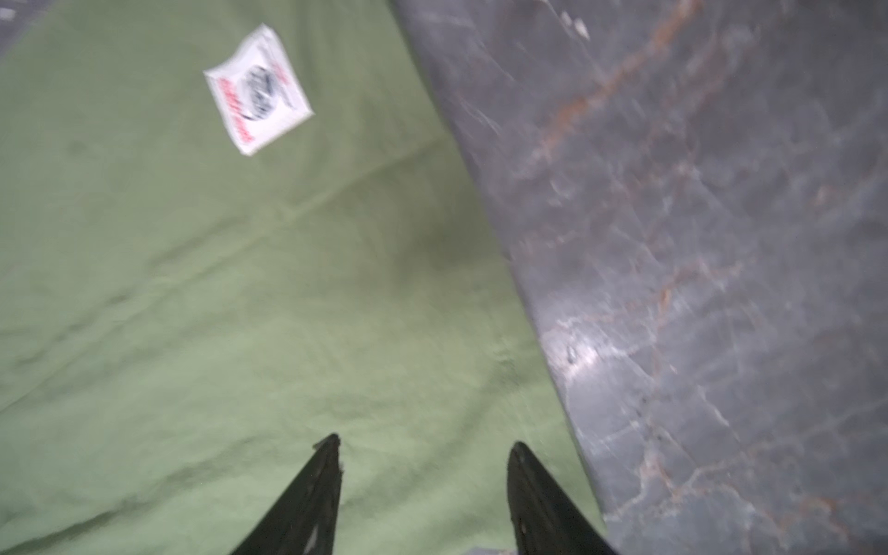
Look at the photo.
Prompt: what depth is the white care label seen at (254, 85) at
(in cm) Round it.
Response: 15 centimetres

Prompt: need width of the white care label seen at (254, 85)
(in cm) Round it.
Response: 4 centimetres

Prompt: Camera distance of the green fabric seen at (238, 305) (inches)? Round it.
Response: 7 inches

